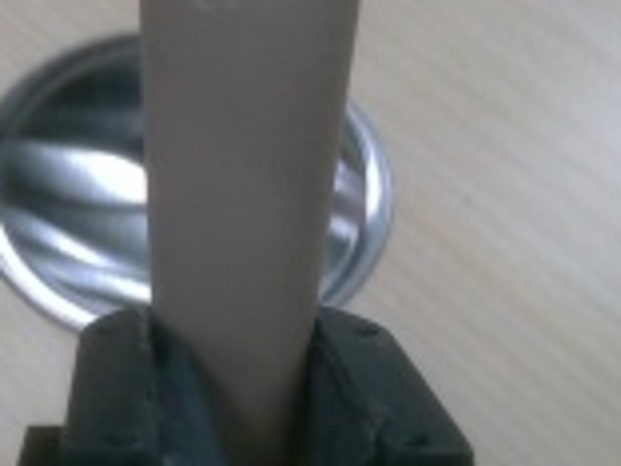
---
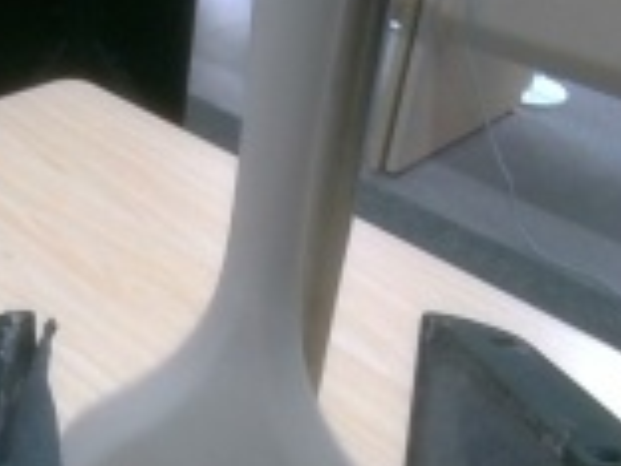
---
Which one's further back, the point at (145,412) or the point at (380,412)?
The point at (380,412)

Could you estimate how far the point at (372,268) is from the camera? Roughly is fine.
555 millimeters

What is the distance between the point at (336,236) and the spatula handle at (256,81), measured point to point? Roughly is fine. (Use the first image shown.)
220 millimeters

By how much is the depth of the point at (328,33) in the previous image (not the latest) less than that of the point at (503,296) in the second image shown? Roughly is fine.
475 millimeters

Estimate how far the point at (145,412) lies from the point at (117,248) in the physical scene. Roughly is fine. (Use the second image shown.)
379 millimeters

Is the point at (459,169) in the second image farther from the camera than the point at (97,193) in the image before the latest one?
Yes

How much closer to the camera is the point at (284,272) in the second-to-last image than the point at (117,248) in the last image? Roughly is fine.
443 millimeters

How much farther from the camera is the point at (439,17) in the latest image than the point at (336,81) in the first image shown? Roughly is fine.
1811 millimeters

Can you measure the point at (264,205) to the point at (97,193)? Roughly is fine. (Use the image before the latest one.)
216 millimeters

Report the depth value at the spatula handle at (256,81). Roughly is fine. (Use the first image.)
77 millimeters

